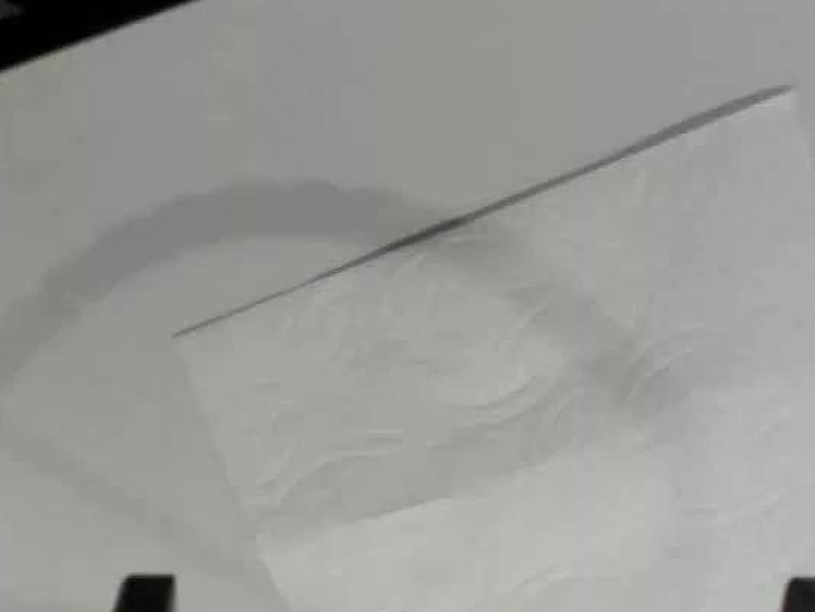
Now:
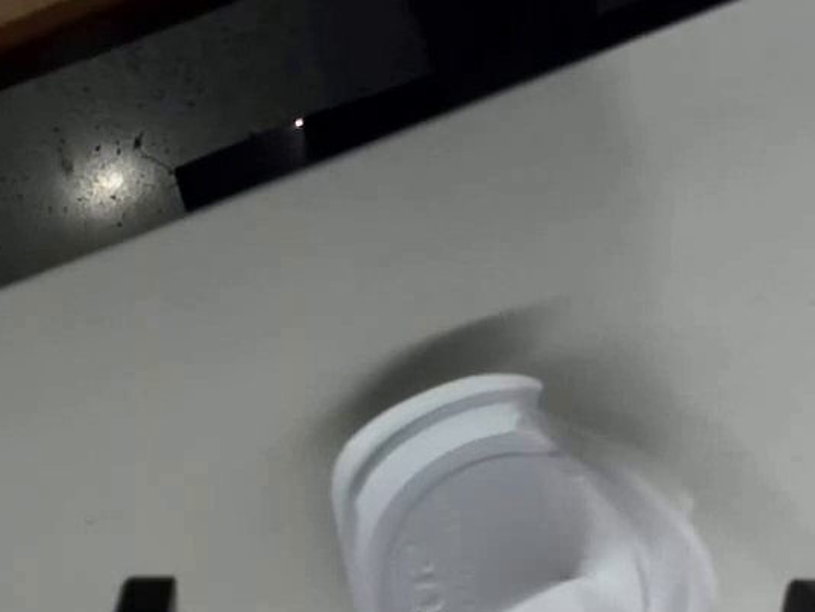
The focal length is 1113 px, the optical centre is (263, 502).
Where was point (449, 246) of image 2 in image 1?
out of view
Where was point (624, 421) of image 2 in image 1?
out of view
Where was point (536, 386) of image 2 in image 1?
out of view
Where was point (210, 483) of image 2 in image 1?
out of view
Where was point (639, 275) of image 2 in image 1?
out of view
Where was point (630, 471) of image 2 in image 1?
out of view
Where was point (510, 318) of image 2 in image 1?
out of view
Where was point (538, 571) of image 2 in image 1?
out of view
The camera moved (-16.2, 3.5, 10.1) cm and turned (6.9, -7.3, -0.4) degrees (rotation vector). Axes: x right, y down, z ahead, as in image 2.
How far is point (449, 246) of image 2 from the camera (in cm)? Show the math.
Match in image 1: out of view, so can't triangulate
Depth ≈ 25.5 cm
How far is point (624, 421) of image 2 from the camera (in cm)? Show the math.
Match in image 1: out of view, so can't triangulate
Depth ≈ 25.3 cm
